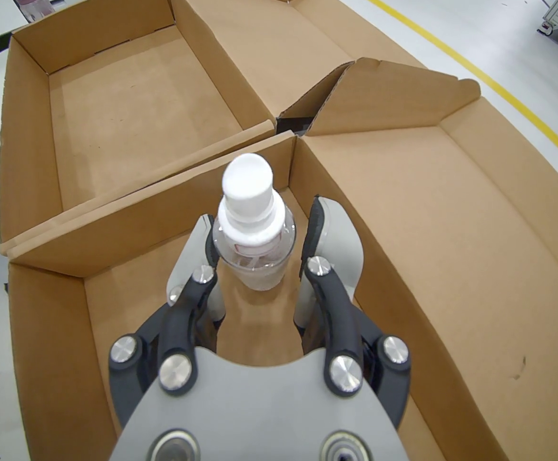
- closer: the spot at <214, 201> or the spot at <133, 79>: the spot at <214, 201>
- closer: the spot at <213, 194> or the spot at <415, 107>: the spot at <213, 194>
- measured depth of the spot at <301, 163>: 0.177 m
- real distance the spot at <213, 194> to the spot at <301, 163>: 0.073 m
